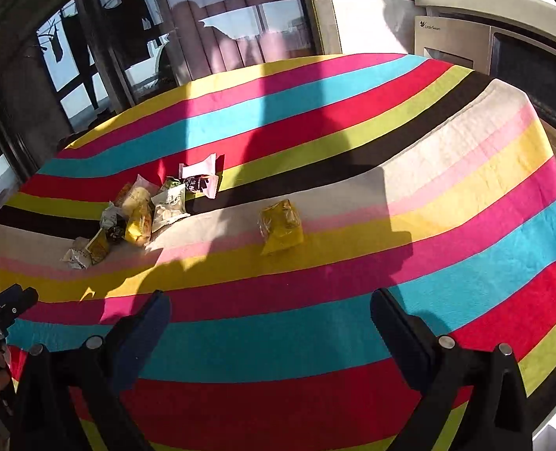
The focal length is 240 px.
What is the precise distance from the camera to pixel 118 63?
40.8 centimetres

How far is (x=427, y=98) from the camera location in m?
0.277

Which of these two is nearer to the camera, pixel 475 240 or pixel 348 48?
pixel 475 240

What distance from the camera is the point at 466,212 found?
0.743 feet

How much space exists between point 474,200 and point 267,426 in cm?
32.1

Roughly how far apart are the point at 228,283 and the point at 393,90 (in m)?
0.393

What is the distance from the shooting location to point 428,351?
6.1 cm

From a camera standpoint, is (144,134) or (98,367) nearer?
(98,367)

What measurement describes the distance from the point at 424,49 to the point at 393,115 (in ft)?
0.738

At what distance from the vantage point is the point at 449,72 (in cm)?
24.9

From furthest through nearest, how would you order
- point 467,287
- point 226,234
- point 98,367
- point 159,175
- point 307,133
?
1. point 159,175
2. point 307,133
3. point 226,234
4. point 467,287
5. point 98,367

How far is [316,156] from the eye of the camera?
0.357 metres

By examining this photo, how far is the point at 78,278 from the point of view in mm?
307

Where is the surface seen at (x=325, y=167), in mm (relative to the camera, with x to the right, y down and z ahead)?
(71, -86, 346)

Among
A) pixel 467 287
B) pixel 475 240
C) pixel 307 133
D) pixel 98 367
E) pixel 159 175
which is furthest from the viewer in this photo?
pixel 159 175

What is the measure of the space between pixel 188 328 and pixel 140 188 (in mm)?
264

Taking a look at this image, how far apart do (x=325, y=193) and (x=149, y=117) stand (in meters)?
0.381

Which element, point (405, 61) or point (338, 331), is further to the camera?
point (405, 61)

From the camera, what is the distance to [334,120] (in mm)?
368

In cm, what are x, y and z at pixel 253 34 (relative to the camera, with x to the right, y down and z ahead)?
(-7.1, -58.2, 56.2)

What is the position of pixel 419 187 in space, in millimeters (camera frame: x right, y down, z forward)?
(180, -48, 267)

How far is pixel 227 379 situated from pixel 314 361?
7.9cm

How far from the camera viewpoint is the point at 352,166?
33.1cm
